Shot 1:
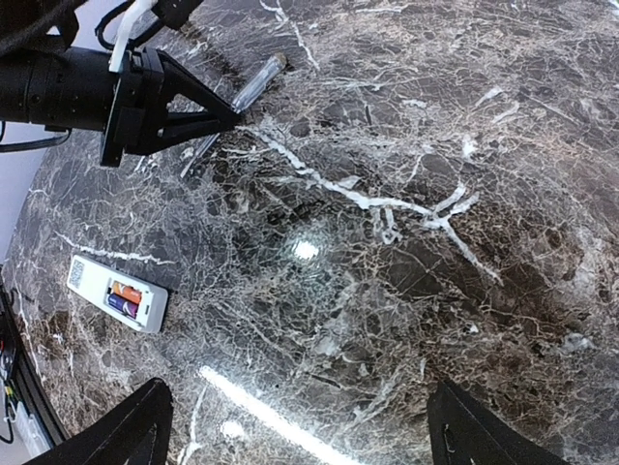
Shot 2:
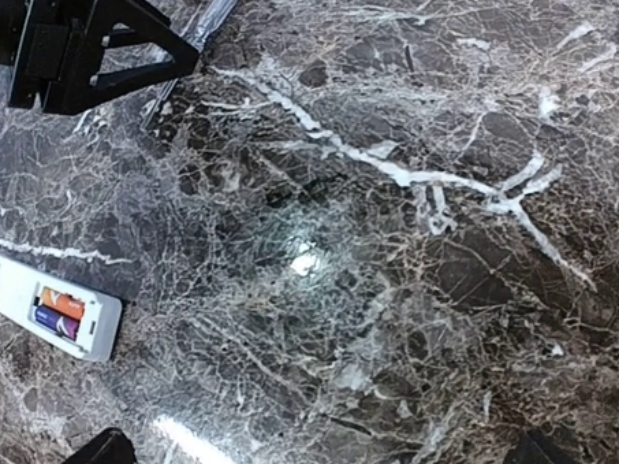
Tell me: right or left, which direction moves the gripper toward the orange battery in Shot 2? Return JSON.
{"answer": "left"}
